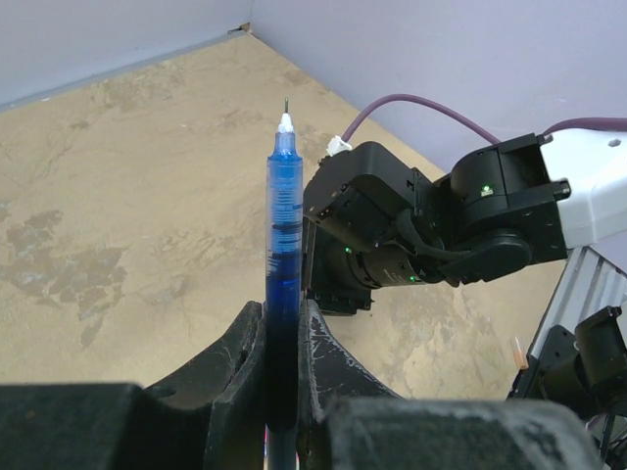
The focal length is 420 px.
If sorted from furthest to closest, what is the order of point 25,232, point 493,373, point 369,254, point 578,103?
point 578,103, point 493,373, point 25,232, point 369,254

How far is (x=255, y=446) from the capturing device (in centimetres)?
8.1

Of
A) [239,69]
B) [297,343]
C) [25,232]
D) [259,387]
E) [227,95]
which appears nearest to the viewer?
[259,387]

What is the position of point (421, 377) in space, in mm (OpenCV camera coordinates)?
(122, 161, 474)

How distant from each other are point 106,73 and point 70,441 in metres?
0.722

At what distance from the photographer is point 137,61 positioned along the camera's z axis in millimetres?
687

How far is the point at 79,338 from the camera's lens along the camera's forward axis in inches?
15.65

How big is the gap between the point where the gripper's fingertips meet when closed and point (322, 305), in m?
0.244

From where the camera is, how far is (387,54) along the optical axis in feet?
2.341

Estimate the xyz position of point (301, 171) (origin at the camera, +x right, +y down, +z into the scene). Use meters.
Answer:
(-0.003, -0.016, 0.108)

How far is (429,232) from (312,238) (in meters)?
0.127

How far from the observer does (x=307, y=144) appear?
0.664 meters

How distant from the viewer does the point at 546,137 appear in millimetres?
272

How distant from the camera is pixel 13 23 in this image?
51.4 cm

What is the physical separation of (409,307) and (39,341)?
40.0 cm

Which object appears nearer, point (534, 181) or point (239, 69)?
point (534, 181)

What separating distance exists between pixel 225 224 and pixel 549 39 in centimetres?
49.4

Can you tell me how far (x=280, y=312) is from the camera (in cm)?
11.1

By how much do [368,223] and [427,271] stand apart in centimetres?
6.0

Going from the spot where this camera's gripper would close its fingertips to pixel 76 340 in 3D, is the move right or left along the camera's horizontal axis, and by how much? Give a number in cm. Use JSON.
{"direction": "left", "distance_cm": 21.7}

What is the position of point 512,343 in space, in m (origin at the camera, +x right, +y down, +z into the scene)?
(0.255, 0.139, 0.539)

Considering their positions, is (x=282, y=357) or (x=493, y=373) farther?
(x=493, y=373)

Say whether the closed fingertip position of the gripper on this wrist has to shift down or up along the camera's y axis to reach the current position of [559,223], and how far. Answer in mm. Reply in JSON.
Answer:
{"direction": "up", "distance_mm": 32}

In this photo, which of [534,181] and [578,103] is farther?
[578,103]

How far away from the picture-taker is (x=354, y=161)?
10.93 inches

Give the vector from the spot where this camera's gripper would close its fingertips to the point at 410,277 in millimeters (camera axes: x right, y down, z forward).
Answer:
(81, 6, 165)

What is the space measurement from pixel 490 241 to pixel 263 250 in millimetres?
309
